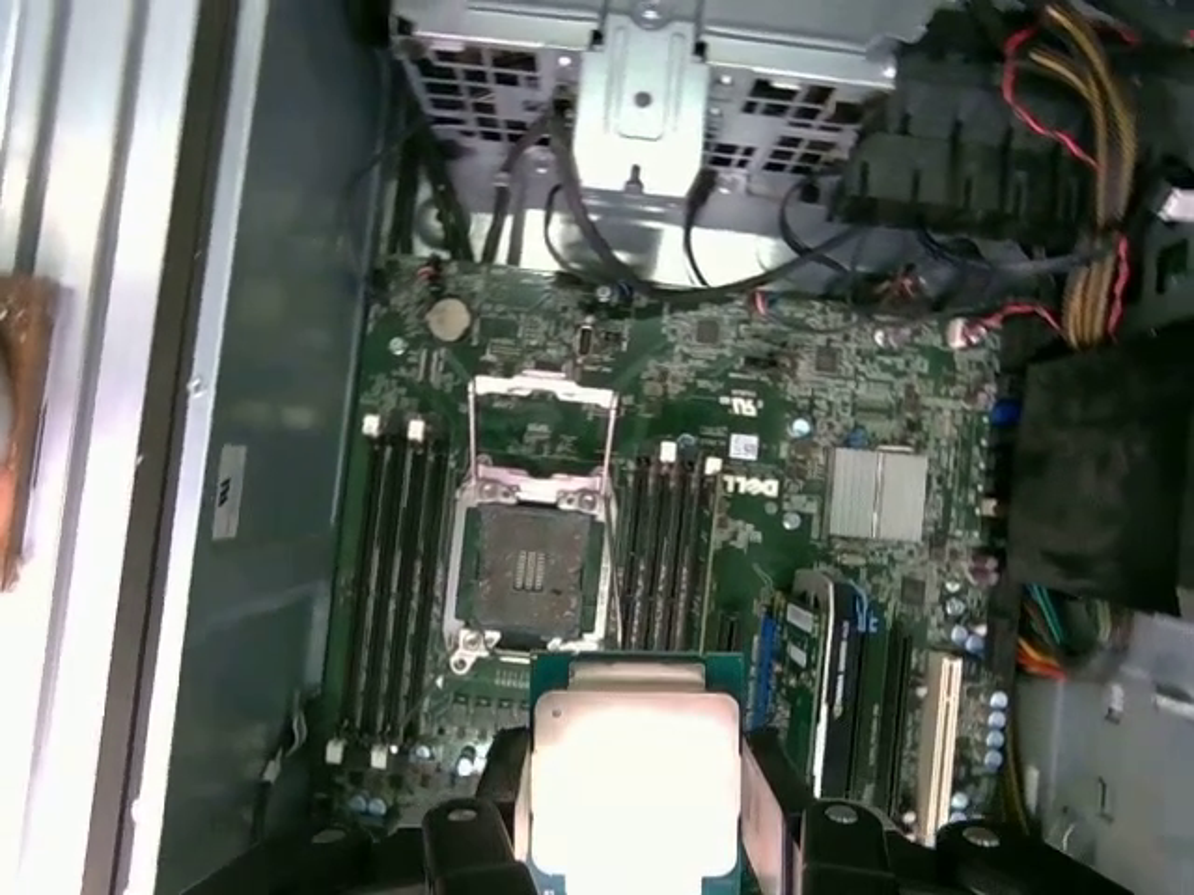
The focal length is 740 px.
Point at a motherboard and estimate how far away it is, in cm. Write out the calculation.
Location: (590, 470)
Endpoints: (342, 541), (985, 559)
Apparent size = √((985 − 342)² + (559 − 541)²) = 643 px
Real size ≈ 30.4 cm
Depth = focal length × real size / apparent size = 740 × 30.4 / 643 = 35.0 cm
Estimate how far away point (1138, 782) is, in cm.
28.0
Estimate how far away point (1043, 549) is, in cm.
30.0
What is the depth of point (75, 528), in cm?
36.7
